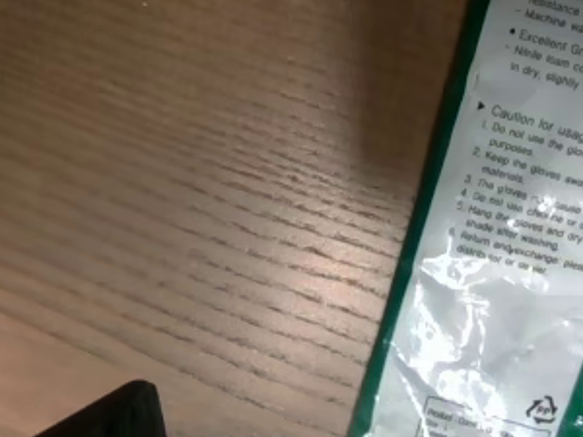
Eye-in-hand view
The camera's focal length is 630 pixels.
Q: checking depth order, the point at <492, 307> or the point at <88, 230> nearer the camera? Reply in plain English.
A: The point at <492, 307> is the nearer one.
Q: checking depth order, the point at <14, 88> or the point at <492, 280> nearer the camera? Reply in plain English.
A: The point at <492, 280> is the nearer one.
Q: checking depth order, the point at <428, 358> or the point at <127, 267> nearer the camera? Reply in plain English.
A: The point at <428, 358> is the nearer one.
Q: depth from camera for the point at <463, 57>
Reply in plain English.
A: That's 141 mm.
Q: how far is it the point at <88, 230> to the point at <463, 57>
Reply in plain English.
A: About 115 mm apart.
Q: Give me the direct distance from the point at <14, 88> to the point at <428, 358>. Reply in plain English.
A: My estimate is 133 mm.
